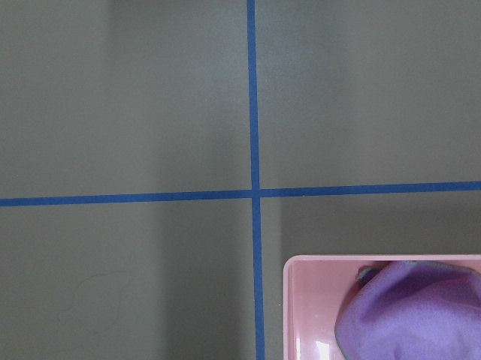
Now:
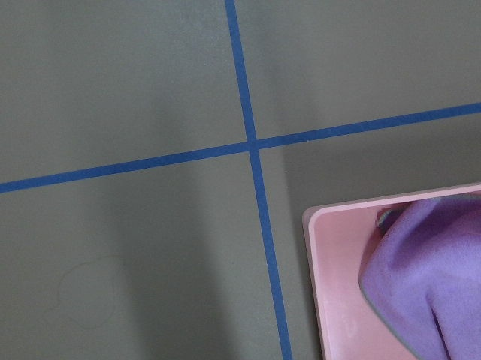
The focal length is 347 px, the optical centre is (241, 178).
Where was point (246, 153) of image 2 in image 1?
[249, 199]
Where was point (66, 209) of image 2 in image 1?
[93, 226]
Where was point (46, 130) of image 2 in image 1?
[90, 159]
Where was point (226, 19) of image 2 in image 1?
[248, 86]
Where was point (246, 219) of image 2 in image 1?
[242, 256]
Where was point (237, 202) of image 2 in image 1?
[236, 241]
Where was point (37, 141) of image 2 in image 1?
[80, 166]
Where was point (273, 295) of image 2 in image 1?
[256, 330]
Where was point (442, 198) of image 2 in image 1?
[416, 262]
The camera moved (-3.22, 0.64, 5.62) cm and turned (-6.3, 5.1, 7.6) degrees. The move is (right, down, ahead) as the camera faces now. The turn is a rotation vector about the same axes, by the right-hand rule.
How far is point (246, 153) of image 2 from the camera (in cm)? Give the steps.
Match in image 1: (249, 199)
Lens distortion: small
Without the rotation = (249, 199) rotated by (6.3, -5.1, -7.6) degrees = (218, 162)
Disparity in x = 218 - 246 = -28 px
Pixels from centre = 218 - 241 = -23 px
Depth = (focal length * move right - pixels from centre * move ahead) / disparity = (347 * (-3.22) - (-23) * 5.62) / (-28) = (-1117.34 - (-129.26)) / (-28) = -988.08 / (-28) = 35.3 cm
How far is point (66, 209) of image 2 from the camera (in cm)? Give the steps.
Match in image 1: (93, 226)
Lens distortion: small
Without the rotation = (93, 226) rotated by (6.3, -5.1, -7.6) degrees = (63, 211)
Disparity in x = 63 - 66 = -3 px, too small to triangulate
Estimated depth ≈ 36.3 cm
